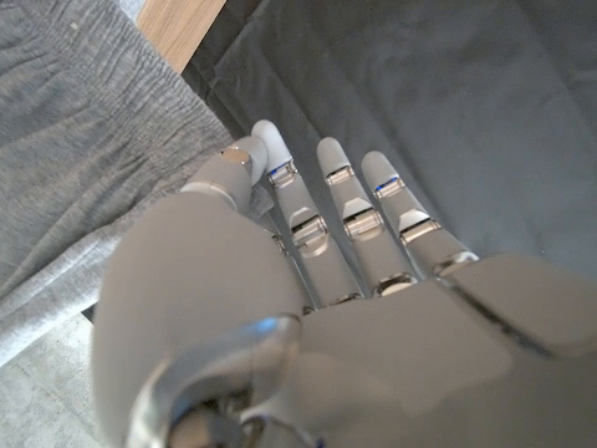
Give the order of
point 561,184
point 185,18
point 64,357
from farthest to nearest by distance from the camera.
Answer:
point 64,357
point 561,184
point 185,18

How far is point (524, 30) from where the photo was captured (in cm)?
42.7

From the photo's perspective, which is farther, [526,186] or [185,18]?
[526,186]

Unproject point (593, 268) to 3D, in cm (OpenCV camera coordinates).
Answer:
(47.5, 6.8, 50.9)

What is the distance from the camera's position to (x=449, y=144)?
485 millimetres

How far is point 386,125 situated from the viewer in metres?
0.490

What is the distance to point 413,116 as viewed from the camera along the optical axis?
0.479 metres

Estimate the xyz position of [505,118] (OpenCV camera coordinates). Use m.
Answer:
(0.306, -0.143, 0.462)

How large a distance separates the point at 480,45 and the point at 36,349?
1268 mm

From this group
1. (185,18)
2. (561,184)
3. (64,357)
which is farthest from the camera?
(64,357)

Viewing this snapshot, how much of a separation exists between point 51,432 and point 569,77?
1332mm

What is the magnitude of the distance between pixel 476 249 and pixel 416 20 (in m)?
0.359

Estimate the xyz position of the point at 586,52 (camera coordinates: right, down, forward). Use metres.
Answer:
(0.376, -0.206, 0.425)

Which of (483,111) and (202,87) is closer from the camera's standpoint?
(483,111)

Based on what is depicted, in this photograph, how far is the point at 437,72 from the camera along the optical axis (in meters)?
0.456

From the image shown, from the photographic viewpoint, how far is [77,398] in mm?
771

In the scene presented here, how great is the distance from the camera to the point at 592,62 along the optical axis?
42.8cm

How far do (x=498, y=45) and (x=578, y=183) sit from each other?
228mm

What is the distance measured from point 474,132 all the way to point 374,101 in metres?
0.158

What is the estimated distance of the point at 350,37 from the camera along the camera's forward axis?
45.9 centimetres

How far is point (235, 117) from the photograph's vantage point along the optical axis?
0.524 m

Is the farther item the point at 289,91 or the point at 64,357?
the point at 64,357

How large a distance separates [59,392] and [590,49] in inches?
53.21
